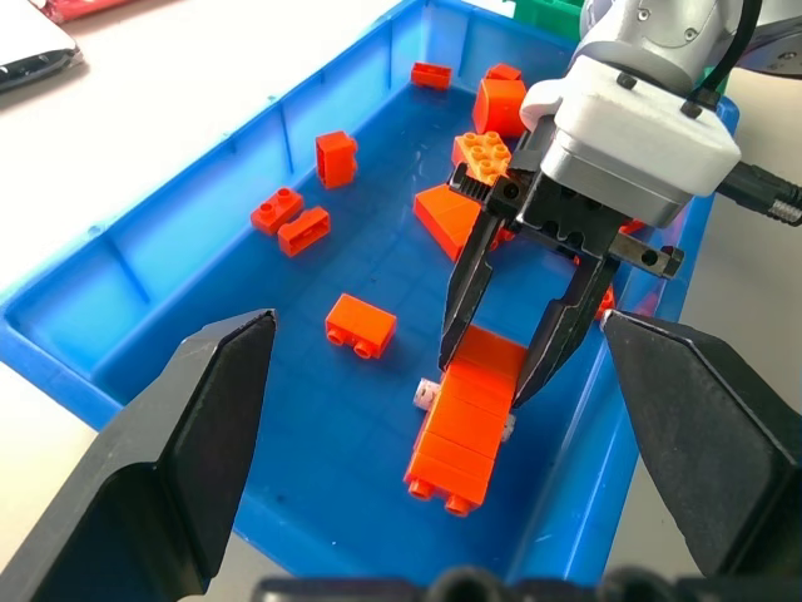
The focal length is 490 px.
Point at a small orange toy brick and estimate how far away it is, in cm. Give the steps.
Position in the image: (313, 225)
Edges: (280, 245), (329, 215)
Apparent span = √((329 - 280)² + (245 - 215)²) = 57 px
Actual span ≈ 3.0 cm
Depth = focal length · actual span / apparent span = 490 · 3.0 / 57 = 25.8 cm
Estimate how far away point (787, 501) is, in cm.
5.7
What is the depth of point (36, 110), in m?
0.314
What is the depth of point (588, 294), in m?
0.173
